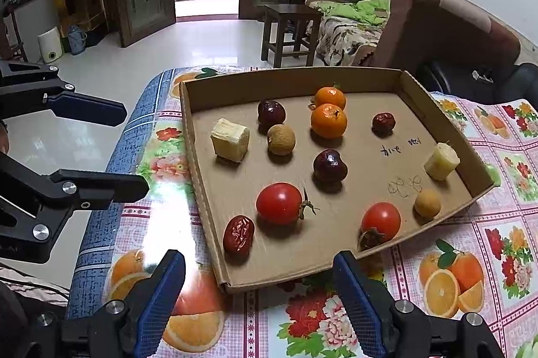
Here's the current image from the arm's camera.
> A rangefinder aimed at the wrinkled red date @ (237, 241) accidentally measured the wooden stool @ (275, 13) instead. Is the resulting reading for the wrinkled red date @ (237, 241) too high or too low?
too high
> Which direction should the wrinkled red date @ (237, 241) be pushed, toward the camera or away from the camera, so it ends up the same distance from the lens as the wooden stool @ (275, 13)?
away from the camera
